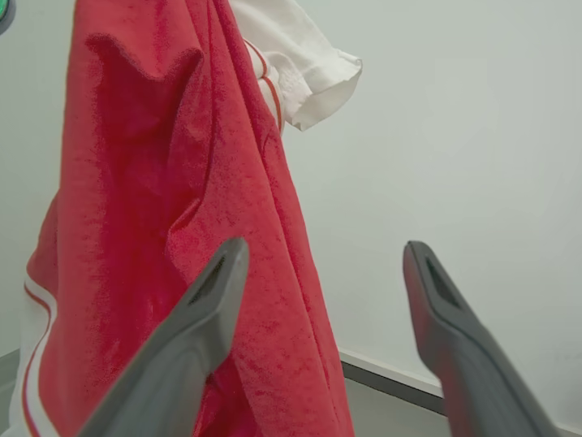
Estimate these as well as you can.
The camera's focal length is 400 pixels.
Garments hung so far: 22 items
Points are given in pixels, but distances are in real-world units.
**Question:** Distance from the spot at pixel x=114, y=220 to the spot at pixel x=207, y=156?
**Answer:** 4.2 cm

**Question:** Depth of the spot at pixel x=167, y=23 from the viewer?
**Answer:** 15.9 cm

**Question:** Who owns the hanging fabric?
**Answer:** I can't tell who owns it from the photo.

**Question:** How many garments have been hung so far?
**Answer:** 22 items

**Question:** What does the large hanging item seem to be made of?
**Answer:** It seems to be made of soft, fuzzy fabric.

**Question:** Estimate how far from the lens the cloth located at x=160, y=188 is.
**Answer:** 16.6 cm

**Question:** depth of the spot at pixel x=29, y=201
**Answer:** 74.5 cm

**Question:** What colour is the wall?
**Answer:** White or pale grey

